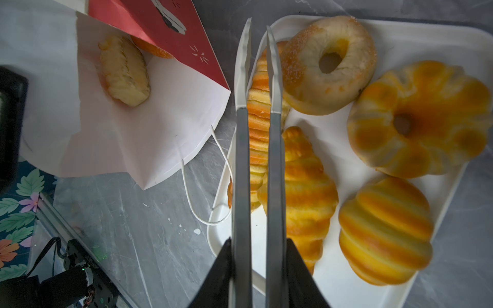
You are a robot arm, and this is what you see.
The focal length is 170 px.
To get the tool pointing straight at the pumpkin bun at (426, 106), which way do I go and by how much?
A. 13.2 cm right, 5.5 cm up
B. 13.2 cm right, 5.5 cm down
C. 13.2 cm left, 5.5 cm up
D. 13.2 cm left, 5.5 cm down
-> A.
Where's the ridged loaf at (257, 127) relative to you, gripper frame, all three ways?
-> 0.2 cm right, 1.9 cm up, 12.6 cm forward
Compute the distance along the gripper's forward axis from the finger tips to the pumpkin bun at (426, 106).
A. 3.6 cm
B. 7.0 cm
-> B.
